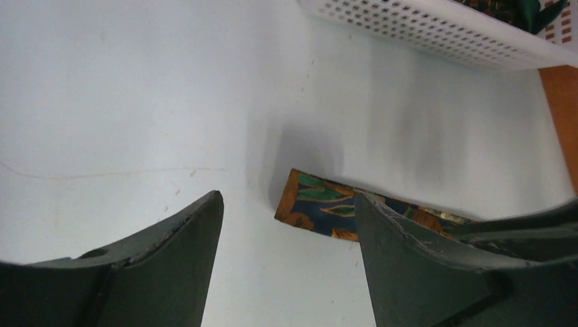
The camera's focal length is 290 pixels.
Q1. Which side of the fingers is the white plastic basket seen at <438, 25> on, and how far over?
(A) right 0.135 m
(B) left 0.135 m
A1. A

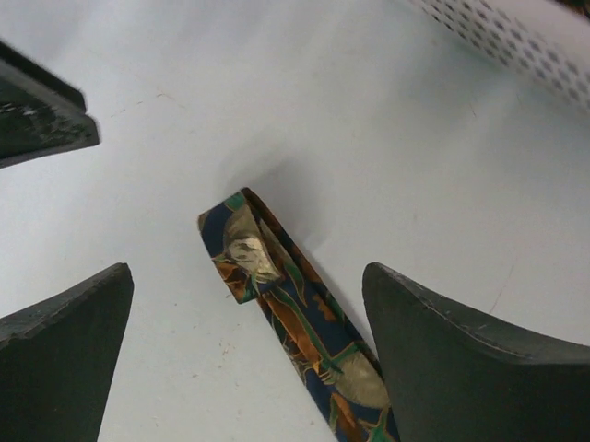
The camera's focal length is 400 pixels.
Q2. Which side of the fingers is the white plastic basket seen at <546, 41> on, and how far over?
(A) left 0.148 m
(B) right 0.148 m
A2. B

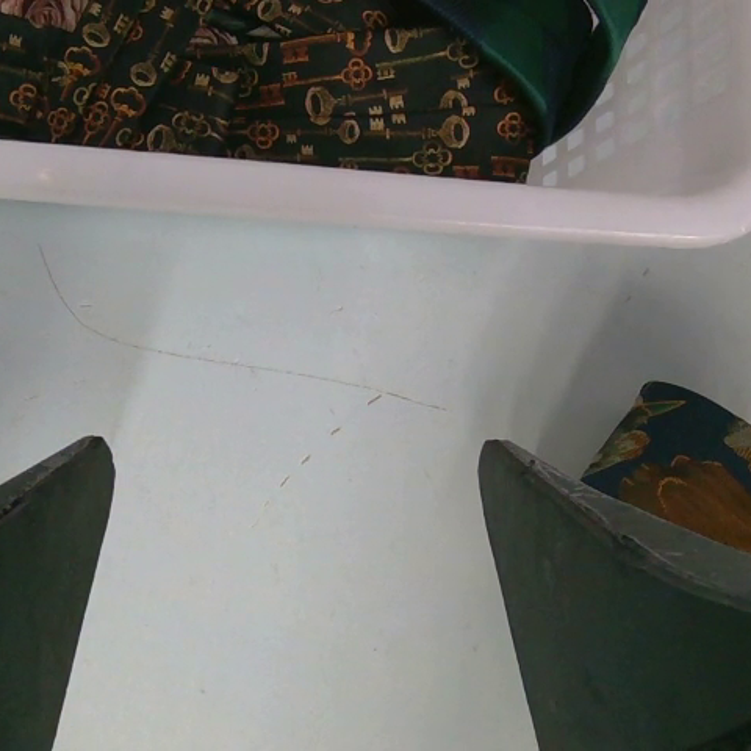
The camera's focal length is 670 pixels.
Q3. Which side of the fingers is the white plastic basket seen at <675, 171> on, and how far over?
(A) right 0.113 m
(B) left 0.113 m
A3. A

